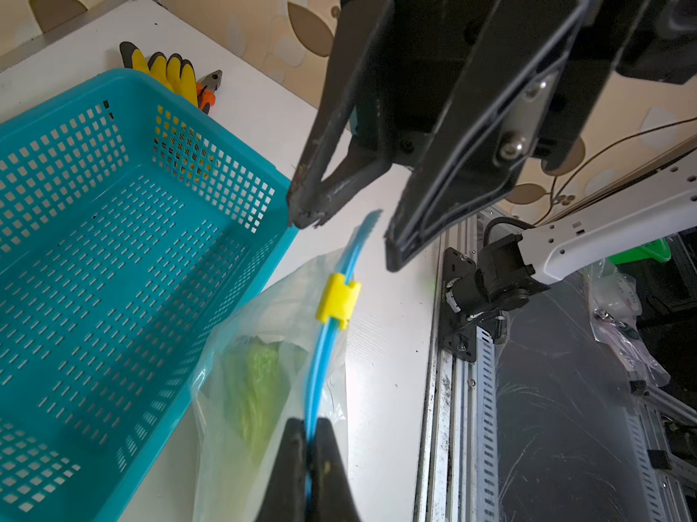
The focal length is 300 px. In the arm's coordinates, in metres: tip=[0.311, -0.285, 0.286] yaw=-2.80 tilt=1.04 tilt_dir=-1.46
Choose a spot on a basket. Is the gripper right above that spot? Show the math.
Basket: at (86, 234)
Going straight down, the gripper lands at: (217, 445)
Offset right in the picture ≈ -0.179 m
Offset up in the picture ≈ 0.202 m
Picture right, in the arm's axes = (cos(yaw), sin(yaw)) = (cos(-2.80), sin(-2.80)) = (-0.942, -0.335)
Picture up, in the arm's axes = (-sin(yaw), cos(yaw)) = (0.335, -0.942)
Move = offset right × picture right + offset up × picture up = -0.179 × (-0.942, -0.335) + 0.202 × (0.335, -0.942) = (0.236, -0.130) m
Target = tip + move = (0.311, -0.285) + (0.236, -0.130) = (0.547, -0.415) m
Distance to move = √(0.236² + (-0.130)²) = 0.269 m
Lined up (within 0.02 m)? 0.269 ≥ 0.02, so no
